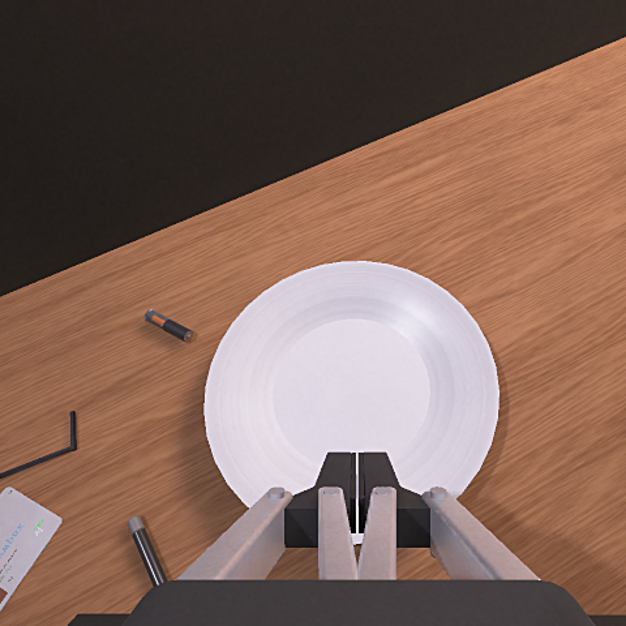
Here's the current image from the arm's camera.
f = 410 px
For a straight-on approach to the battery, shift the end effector 0.151 m to the left and 0.045 m up.
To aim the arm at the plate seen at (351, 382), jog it 0.004 m to the left and 0.004 m up.
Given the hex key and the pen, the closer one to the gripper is the pen.
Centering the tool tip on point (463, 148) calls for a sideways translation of 0.110 m to the right.
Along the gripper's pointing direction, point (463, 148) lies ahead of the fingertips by 0.275 m.
